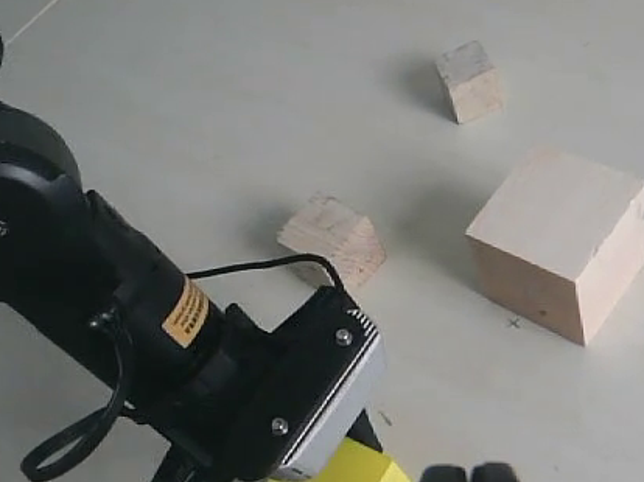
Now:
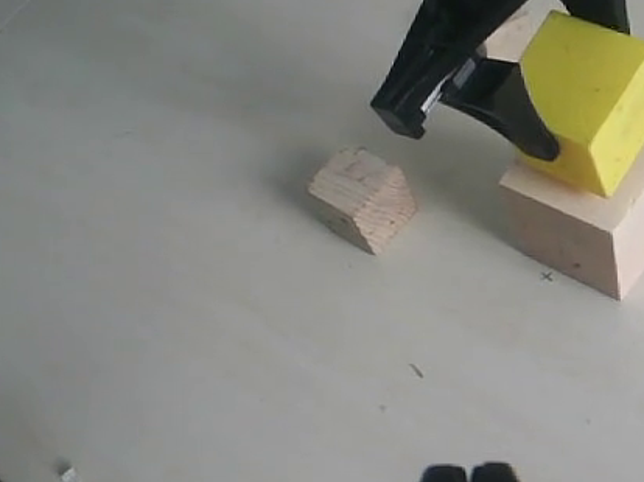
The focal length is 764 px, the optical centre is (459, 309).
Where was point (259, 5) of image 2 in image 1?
[229, 58]
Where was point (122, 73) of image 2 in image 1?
[91, 124]
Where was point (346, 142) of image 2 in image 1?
[315, 191]
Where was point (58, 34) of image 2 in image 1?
[28, 85]
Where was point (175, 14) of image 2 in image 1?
[146, 66]
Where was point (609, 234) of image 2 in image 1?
[572, 282]
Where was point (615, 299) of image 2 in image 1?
[579, 345]
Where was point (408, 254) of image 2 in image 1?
[376, 301]
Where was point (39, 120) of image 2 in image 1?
hidden
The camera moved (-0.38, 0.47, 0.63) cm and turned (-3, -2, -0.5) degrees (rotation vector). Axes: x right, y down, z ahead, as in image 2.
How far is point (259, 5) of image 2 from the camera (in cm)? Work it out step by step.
Same point in image 1: (229, 58)
Lens distortion: small
Corrected for the turn = (229, 58) rotated by (3, 2, 0.5) degrees = (256, 14)
Shift in y = 14 - 5 = 9 px, too small to triangulate
Depth: about 72.2 cm
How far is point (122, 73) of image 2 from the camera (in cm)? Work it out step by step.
Same point in image 1: (91, 124)
Lens distortion: small
Corrected for the turn = (91, 124) rotated by (3, 2, 0.5) degrees = (120, 81)
Shift in y = 81 - 73 = 8 px, too small to triangulate
Depth: about 72.0 cm
